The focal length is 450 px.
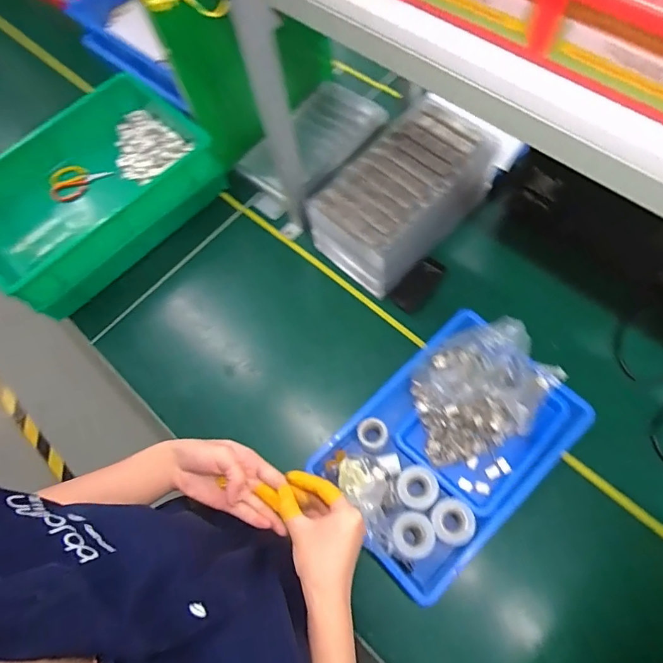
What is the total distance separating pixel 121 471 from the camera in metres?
0.481

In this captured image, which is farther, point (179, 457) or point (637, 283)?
point (637, 283)

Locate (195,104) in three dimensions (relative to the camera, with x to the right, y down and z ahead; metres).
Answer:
(-0.254, -0.423, 0.843)

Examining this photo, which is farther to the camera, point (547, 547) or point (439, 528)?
point (547, 547)

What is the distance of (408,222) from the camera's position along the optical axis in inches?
28.49

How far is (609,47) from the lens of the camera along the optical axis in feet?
1.075

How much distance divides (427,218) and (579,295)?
298 millimetres

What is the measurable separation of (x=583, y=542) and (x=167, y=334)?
0.772 metres

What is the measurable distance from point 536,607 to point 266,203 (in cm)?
85.3

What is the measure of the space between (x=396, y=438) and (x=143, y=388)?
1.501 ft

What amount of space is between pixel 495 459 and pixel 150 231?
2.417 feet

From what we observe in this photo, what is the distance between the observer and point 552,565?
683 mm

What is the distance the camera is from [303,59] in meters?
1.039

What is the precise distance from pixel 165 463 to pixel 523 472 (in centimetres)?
48.9

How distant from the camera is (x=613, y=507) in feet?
2.196

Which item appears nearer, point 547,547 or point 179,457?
point 179,457

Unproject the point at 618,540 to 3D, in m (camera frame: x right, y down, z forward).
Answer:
(0.415, 0.302, 0.653)

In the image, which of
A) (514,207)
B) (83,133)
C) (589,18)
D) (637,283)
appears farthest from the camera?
(83,133)

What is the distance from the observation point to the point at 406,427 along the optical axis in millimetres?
722

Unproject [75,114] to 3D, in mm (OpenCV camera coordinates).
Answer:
(-545, -461, 962)

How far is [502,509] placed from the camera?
633mm

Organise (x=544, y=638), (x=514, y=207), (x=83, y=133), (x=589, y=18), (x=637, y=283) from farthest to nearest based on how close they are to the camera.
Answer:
(x=83, y=133), (x=514, y=207), (x=637, y=283), (x=544, y=638), (x=589, y=18)

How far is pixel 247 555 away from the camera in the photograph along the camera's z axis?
42.3 centimetres
